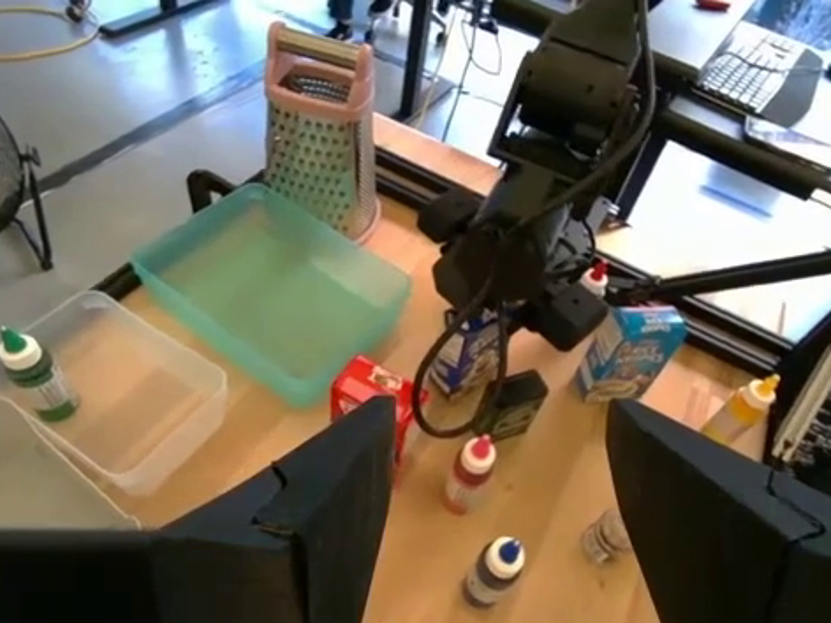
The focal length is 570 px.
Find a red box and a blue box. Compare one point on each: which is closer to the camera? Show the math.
Red box: pixel (361, 381), depth: about 47.5 cm
Blue box: pixel (639, 335), depth: about 57.0 cm
Comparison: 47.5 < 57.0
Closer: red box
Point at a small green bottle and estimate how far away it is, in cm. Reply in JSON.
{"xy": [32, 370], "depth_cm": 47.9}
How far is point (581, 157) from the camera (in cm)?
37.8
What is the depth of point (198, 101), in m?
2.409
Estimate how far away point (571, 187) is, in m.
0.376
